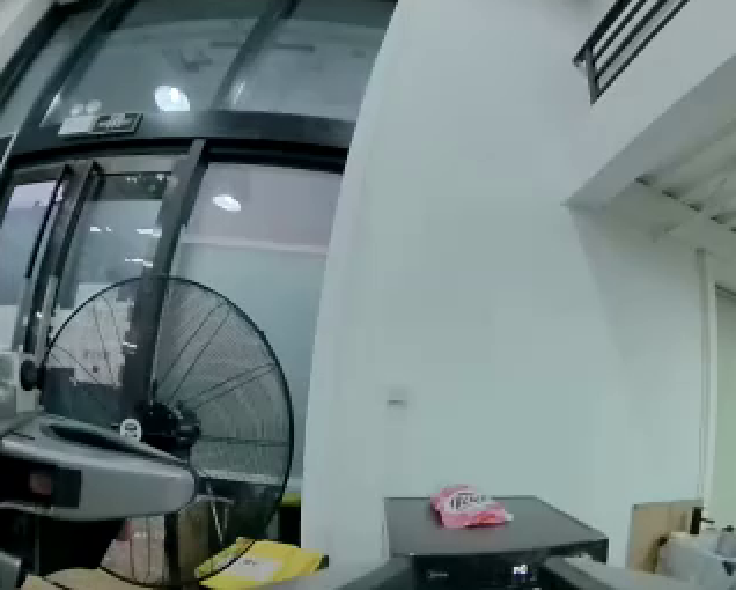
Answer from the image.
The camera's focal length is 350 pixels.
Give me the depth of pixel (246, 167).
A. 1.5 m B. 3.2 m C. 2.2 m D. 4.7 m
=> C. 2.2 m
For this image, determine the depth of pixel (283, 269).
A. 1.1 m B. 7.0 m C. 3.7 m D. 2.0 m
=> D. 2.0 m
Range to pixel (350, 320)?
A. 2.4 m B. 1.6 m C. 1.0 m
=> B. 1.6 m
